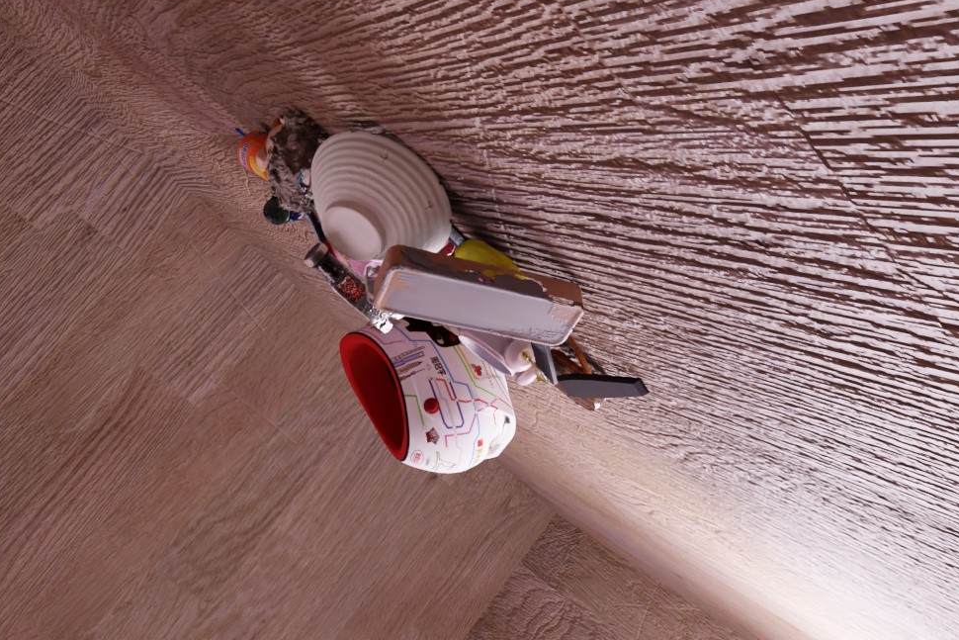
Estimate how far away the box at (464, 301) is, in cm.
97.1
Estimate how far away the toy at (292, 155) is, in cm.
118.1
